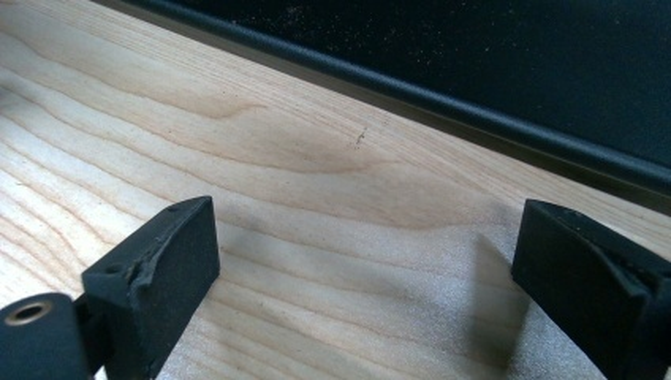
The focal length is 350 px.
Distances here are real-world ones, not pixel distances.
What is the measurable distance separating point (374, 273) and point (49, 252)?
12.5 cm

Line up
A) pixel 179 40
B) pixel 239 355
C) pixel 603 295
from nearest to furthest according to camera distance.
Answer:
pixel 603 295 → pixel 239 355 → pixel 179 40

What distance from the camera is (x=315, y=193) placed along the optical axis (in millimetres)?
136

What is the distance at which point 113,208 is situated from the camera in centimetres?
13.7

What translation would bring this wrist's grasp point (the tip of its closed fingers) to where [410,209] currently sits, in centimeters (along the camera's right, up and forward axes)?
(2.0, -0.1, 2.0)

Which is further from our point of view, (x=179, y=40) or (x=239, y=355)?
(x=179, y=40)

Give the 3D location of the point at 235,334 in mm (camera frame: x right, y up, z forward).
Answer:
(-35, -50, 119)

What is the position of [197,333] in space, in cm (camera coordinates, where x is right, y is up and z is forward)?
(-4.2, -4.4, 10.5)

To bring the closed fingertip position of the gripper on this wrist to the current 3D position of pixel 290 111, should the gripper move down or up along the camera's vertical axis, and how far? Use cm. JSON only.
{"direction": "up", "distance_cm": 4.1}

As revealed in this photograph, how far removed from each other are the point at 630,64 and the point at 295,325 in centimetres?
16.8

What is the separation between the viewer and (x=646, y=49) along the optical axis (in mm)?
143

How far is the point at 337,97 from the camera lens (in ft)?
0.498

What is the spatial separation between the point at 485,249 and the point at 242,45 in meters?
0.132

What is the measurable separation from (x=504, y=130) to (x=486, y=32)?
0.050 metres

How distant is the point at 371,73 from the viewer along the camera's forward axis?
138 mm

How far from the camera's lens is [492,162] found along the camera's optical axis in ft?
0.449

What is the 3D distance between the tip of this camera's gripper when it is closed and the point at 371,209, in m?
0.021

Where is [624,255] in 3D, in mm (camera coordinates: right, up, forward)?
(55, -13, 65)

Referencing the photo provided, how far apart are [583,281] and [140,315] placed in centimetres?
8.7

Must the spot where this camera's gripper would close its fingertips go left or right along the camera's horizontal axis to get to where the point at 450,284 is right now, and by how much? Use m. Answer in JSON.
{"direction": "right", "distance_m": 0.032}

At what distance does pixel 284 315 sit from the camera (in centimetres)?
12.1

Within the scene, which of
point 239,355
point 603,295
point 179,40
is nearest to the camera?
point 603,295

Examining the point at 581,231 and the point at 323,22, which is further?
the point at 323,22

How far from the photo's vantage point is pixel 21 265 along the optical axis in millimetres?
131

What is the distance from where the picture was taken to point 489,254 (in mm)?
125

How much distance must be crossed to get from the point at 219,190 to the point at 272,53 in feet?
0.209

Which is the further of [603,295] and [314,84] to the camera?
[314,84]
